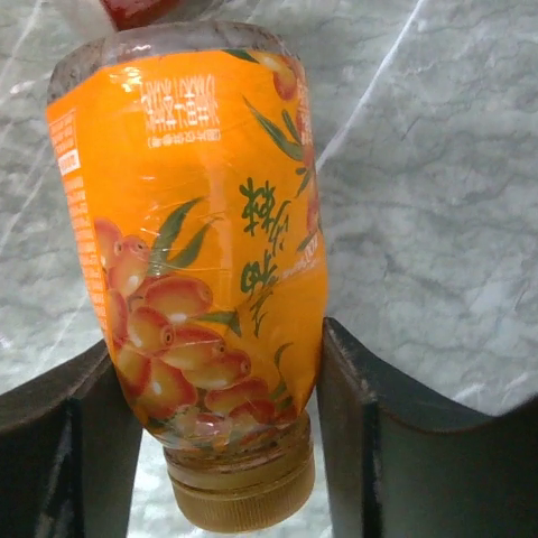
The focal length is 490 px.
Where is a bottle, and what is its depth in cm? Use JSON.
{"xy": [178, 109], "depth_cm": 9.1}
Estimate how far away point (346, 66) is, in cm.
15.2
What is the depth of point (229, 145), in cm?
9.4
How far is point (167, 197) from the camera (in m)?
0.094
